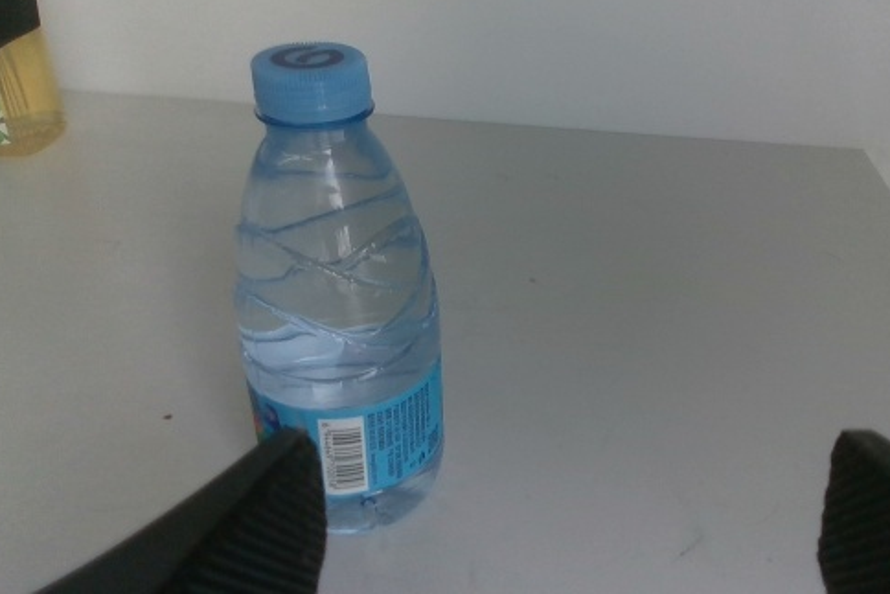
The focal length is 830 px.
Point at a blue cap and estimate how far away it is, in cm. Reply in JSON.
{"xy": [311, 87], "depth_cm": 21.4}
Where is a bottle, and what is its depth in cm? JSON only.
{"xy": [337, 291], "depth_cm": 24.2}
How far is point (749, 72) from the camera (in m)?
0.614
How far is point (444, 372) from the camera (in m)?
0.380
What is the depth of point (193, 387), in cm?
36.2
